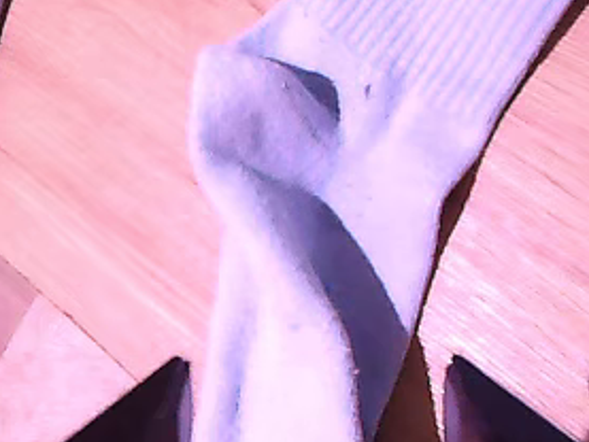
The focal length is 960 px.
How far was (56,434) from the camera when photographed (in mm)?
1213

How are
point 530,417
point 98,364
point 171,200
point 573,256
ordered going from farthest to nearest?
point 98,364 > point 171,200 > point 573,256 > point 530,417

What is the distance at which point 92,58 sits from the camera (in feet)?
0.990

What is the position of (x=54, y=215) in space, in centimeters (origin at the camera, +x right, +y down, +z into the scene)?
(-7.5, -0.2, 30.0)

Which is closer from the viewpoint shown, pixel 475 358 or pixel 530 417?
pixel 530 417

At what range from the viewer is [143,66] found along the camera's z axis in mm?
293

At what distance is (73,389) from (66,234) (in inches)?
37.71

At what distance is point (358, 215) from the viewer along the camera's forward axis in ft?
0.825

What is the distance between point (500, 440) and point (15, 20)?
0.258 m

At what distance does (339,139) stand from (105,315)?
0.090 m

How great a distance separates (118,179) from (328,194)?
0.240 ft

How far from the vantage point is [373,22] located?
0.840ft

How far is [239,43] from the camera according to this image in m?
0.263

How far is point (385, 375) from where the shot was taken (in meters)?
0.244

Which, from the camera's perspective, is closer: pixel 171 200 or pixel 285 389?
pixel 285 389

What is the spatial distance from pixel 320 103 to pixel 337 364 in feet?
0.235

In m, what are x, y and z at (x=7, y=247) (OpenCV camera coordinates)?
(-0.091, 0.008, 0.305)

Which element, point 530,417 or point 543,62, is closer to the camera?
point 530,417

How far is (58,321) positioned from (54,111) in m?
0.969

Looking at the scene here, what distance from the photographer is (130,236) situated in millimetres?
287

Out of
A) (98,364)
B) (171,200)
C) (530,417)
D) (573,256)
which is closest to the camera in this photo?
(530,417)

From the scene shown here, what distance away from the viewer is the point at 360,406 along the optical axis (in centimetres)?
23.9

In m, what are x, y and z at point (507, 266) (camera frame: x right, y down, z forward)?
(0.053, 0.011, 0.239)
